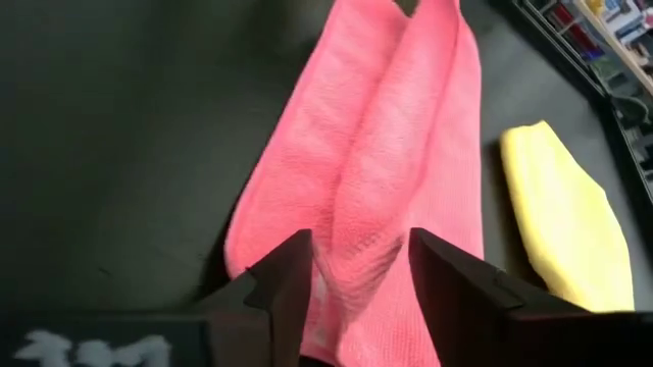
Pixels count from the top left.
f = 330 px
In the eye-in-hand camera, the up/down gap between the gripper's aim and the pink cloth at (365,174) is 0.7 centimeters up.
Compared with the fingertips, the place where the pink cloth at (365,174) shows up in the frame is higher.
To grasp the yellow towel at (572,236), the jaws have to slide right.
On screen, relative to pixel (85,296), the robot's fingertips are higher.
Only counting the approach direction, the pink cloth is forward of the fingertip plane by 4.8 centimeters.
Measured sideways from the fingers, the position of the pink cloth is 0.7 centimeters right.
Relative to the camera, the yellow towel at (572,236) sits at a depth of 27.2 centimeters.
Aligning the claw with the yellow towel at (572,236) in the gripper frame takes 19.1 centimeters right and 7.9 centimeters down.
